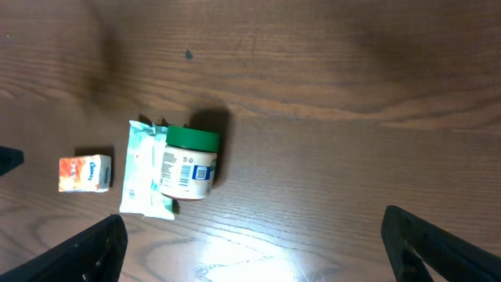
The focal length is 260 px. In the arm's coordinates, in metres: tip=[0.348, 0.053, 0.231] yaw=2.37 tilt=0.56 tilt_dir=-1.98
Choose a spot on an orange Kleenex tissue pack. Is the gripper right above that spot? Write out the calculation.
Orange Kleenex tissue pack: at (84, 171)
Spot straight below the gripper: (289, 183)
Offset right in the picture ~ -0.287 m
Offset up in the picture ~ 0.012 m
Picture right, in the arm's axes = (cos(yaw), sin(yaw)) = (cos(2.37), sin(2.37)) = (-0.717, 0.697)
Picture up, in the arm's axes = (-sin(yaw), cos(yaw)) = (-0.697, -0.717)
Move = offset right * picture right + offset up * picture up = -0.287 * (-0.717, 0.697) + 0.012 * (-0.697, -0.717) = (0.197, -0.209) m
Goal = tip + move = (0.348, 0.053) + (0.197, -0.209) = (0.545, -0.156) m
Length of the move = sqrt(0.197**2 + (-0.209)**2) = 0.287 m
Lined up (within 0.02 m)? 0.287 >= 0.02, so no
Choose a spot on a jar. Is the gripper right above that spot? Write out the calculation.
Jar: at (190, 153)
Spot straight below the gripper: (289, 183)
Offset right in the picture ~ -0.108 m
Offset up in the picture ~ 0.035 m
Picture right, in the arm's axes = (cos(yaw), sin(yaw)) = (cos(2.37), sin(2.37)) = (-0.717, 0.697)
Picture up, in the arm's axes = (-sin(yaw), cos(yaw)) = (-0.697, -0.717)
Move = offset right * picture right + offset up * picture up = -0.108 * (-0.717, 0.697) + 0.035 * (-0.697, -0.717) = (0.053, -0.100) m
Goal = tip + move = (0.348, 0.053) + (0.053, -0.100) = (0.401, -0.047) m
Length of the move = sqrt(0.053**2 + (-0.100)**2) = 0.113 m
Lined up (within 0.02 m)? 0.113 >= 0.02, so no
